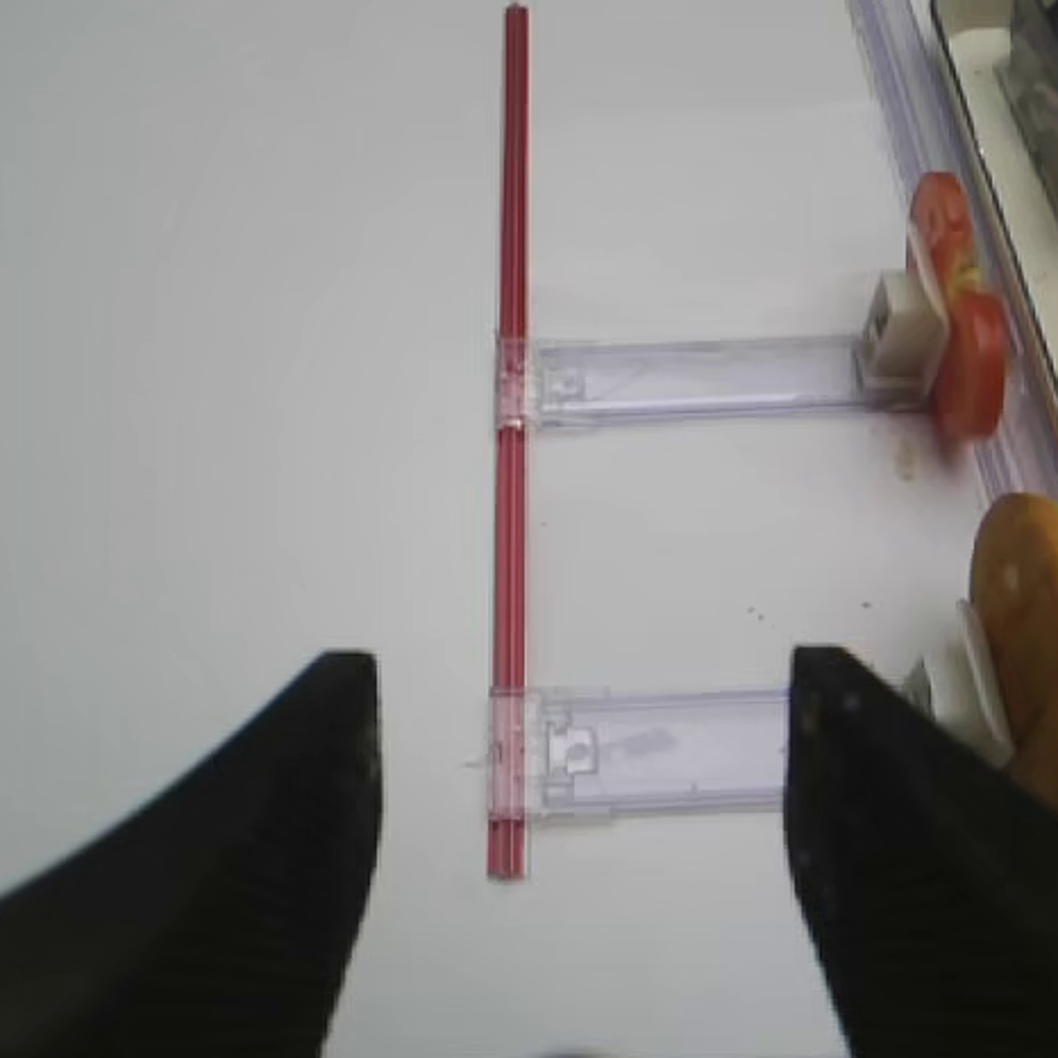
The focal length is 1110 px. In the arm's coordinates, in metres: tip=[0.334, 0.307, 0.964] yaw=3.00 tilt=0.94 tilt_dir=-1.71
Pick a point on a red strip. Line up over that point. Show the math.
Red strip: pixel (511, 486)
Spot straight below the gripper: (581, 999)
Gap right in the picture ≈ -0.022 m
Gap up in the picture ≈ 0.162 m
Picture right, in the arm's axes = (cos(yaw), sin(yaw)) = (cos(3.00), sin(3.00)) = (-0.990, 0.141)
Picture up, in the arm's axes = (-sin(yaw), cos(yaw)) = (-0.141, -0.990)
Move = gap right · picture right + gap up · picture up = -0.022 · (-0.990, 0.141) + 0.162 · (-0.141, -0.990) = (-0.001, -0.163) m
Goal = tip + move = (0.334, 0.307) + (-0.001, -0.163) = (0.333, 0.144) m
Distance to move = √((-0.001)² + (-0.163)²) = 0.163 m
Already lined up (within 0.02 m)? 0.163 ≥ 0.02, so no
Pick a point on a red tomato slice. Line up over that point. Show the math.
Red tomato slice: pixel (975, 362)
Spot straight below the gripper: (581, 999)
Gap right in the picture ≈ 0.123 m
Gap up in the picture ≈ 0.168 m
Picture right, in the arm's axes = (cos(yaw), sin(yaw)) = (cos(3.00), sin(3.00)) = (-0.990, 0.141)
Picture up, in the arm's axes = (-sin(yaw), cos(yaw)) = (-0.141, -0.990)
Move = gap right · picture right + gap up · picture up = 0.123 · (-0.990, 0.141) + 0.168 · (-0.141, -0.990) = (-0.145, -0.149) m
Goal = tip + move = (0.334, 0.307) + (-0.145, -0.149) = (0.189, 0.158) m
Distance to move = √((-0.145)² + (-0.149)²) = 0.208 m
Already lined up (within 0.02 m)? 0.208 ≥ 0.02, so no
